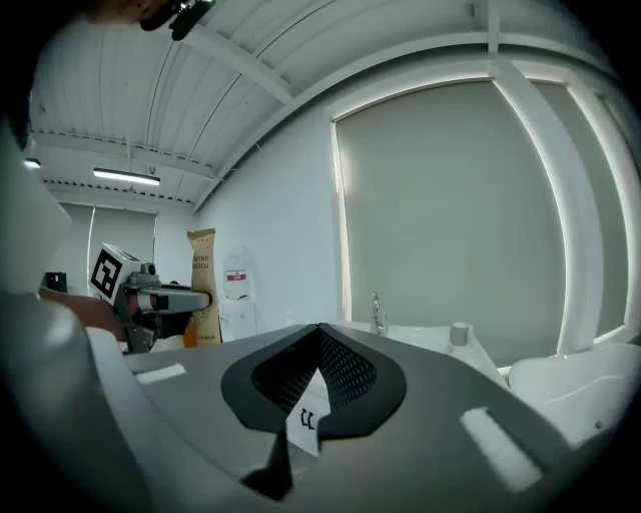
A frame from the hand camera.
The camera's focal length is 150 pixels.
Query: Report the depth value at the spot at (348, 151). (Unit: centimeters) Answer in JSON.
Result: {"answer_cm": 108.5}
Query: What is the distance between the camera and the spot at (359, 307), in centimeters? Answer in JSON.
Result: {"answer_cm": 97.7}
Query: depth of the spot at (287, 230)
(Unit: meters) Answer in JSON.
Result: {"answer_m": 1.196}
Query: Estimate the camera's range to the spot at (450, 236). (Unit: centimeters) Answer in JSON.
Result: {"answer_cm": 71.8}
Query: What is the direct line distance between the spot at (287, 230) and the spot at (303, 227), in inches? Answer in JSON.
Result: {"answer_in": 6.6}
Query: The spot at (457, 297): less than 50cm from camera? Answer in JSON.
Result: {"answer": false}
